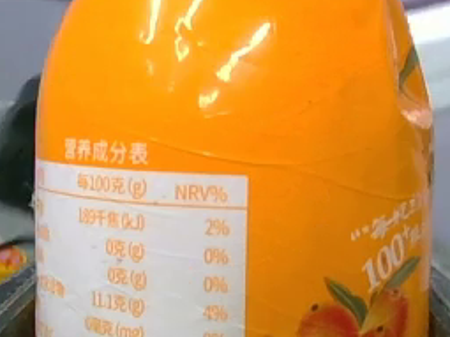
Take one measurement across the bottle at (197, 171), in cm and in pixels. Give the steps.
Physical span: about 5.5 cm
Edges: (36, 171), (429, 171)
Span in the image = 429 - 36 = 393 px
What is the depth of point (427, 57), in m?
0.358
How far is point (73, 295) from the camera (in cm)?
9.0
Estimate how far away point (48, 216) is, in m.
0.094
